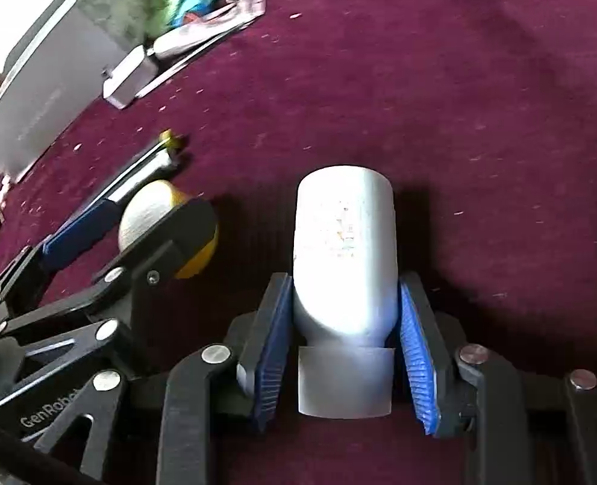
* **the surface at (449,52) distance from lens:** 5.8 inches.
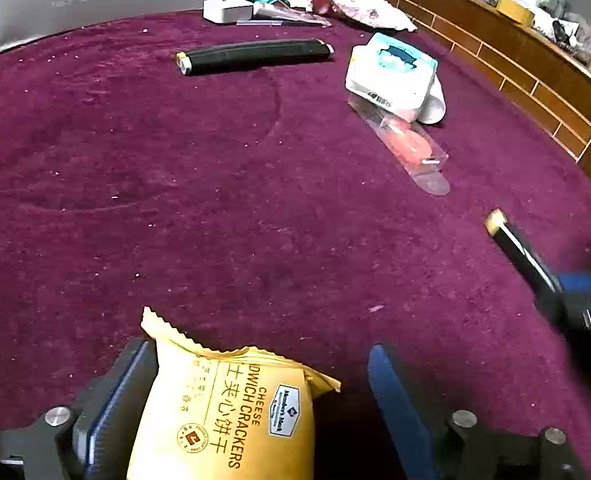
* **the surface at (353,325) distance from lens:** 5.4 inches.
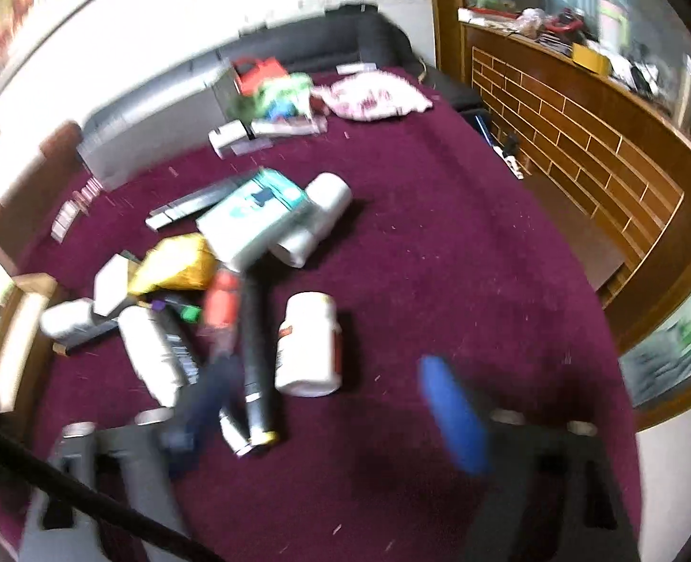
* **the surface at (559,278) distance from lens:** 7.2 inches.
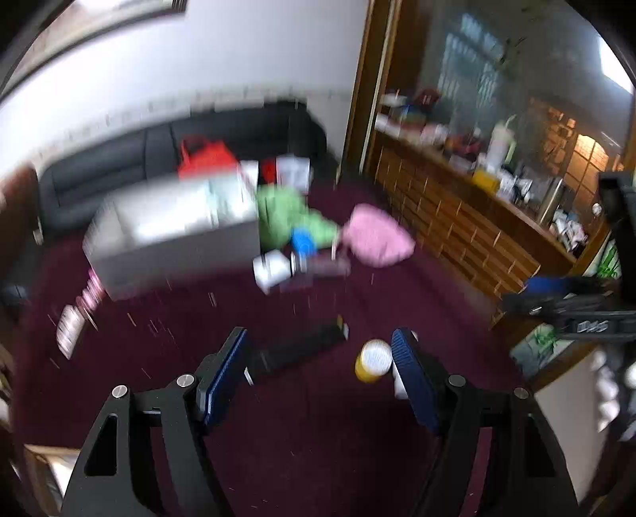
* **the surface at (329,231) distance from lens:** 18.7 inches.
